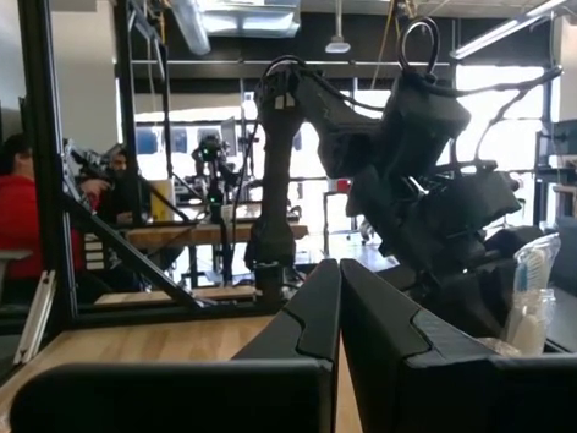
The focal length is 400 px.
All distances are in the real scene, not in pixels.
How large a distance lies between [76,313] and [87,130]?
3.342 m

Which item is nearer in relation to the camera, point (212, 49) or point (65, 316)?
point (65, 316)

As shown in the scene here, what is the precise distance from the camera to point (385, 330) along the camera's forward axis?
6.6 centimetres

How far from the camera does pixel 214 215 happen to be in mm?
1794

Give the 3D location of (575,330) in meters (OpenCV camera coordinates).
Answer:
(1.748, 0.697, 2.320)

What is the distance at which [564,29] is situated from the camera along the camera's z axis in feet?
13.982

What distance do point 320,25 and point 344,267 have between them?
4.794 meters

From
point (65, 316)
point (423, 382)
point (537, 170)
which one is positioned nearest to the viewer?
point (423, 382)

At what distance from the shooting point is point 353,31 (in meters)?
4.400

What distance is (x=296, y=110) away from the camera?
0.616 metres

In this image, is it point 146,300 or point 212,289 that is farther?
point 212,289

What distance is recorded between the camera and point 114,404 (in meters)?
0.037

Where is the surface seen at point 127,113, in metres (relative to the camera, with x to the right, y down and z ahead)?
(-0.776, -0.501, 1.947)

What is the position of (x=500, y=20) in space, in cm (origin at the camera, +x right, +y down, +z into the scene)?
(250.1, -231.2, 448.2)

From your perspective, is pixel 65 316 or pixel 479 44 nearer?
pixel 65 316

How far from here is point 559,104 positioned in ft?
14.422

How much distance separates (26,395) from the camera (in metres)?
0.037

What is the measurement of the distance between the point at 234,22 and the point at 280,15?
47.8cm

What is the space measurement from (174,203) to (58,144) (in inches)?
48.47

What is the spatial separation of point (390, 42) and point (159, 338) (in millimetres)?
4569

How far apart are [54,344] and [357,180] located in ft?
1.810

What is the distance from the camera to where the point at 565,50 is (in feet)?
14.101

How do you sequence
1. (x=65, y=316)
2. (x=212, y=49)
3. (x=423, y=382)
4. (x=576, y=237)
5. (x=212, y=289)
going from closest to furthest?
(x=423, y=382) < (x=65, y=316) < (x=212, y=289) < (x=576, y=237) < (x=212, y=49)
